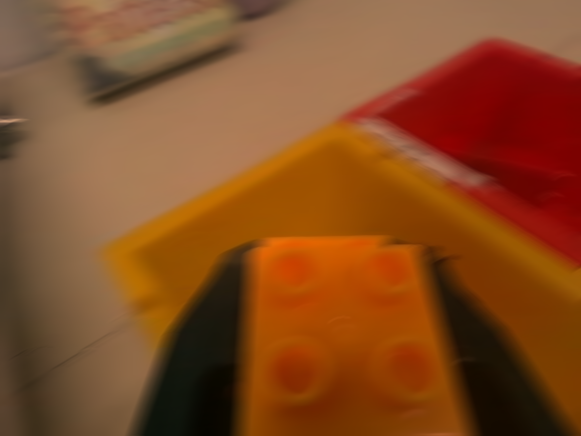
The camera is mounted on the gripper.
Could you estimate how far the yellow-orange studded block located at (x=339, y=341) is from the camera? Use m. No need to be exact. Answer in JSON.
{"result_m": 0.06}

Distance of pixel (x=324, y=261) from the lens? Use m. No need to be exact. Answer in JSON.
{"result_m": 0.07}

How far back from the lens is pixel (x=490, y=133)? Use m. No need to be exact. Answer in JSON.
{"result_m": 0.23}

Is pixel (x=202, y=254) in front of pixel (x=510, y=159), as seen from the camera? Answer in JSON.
{"result": true}

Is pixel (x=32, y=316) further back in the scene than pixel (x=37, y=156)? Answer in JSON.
{"result": false}

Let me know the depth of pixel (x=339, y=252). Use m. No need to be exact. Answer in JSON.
{"result_m": 0.07}

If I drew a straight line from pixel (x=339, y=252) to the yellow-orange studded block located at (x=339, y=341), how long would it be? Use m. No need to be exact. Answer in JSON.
{"result_m": 0.02}

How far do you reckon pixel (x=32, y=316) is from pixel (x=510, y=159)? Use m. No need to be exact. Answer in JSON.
{"result_m": 0.29}

